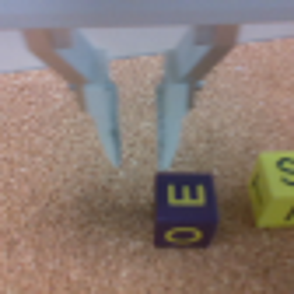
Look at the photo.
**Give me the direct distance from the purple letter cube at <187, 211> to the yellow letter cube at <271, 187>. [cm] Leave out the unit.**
5.3

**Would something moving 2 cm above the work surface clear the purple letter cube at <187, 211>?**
No

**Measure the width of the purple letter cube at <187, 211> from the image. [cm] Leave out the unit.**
3.2

